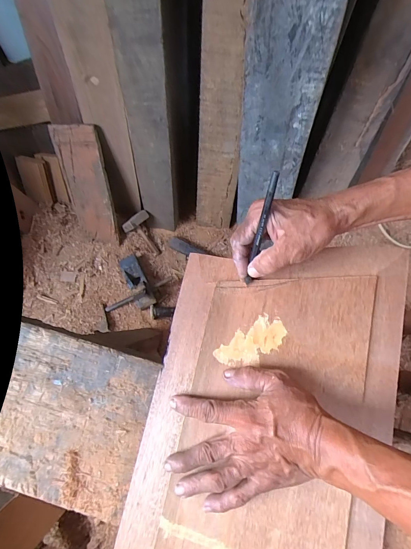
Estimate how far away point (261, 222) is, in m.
0.327
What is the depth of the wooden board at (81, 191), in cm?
89.9
